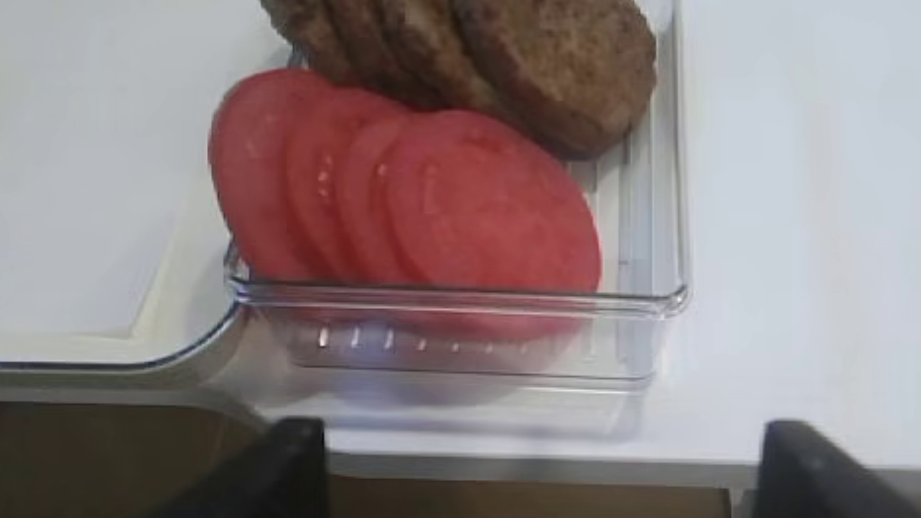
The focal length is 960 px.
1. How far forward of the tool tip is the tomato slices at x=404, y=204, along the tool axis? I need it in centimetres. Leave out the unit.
17.2
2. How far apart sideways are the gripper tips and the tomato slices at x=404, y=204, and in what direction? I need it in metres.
0.040 to the left
